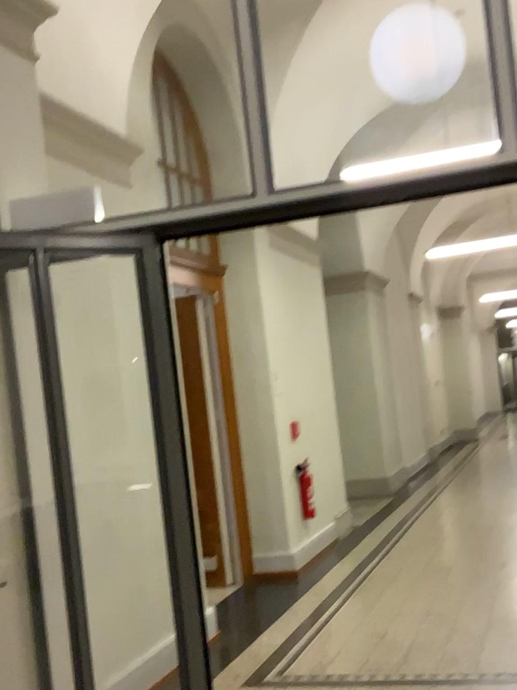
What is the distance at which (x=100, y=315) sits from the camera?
4.06m

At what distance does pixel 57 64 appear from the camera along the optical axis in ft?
15.6

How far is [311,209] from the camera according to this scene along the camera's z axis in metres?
3.20

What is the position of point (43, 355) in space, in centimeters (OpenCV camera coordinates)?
(-69, 3, 304)

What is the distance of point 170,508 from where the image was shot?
3.24 m

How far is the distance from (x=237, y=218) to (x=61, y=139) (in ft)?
6.49

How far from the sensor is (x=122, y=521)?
4748 mm

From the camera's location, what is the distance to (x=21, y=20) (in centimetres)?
393

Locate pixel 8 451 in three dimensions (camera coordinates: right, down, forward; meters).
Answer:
(-0.91, 0.39, 3.41)

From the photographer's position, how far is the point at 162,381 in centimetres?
323

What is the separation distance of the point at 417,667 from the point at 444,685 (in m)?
0.27

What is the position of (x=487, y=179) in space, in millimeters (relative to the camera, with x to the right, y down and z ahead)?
(743, -537, 3055)

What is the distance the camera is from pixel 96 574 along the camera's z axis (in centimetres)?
454

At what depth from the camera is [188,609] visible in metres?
3.20
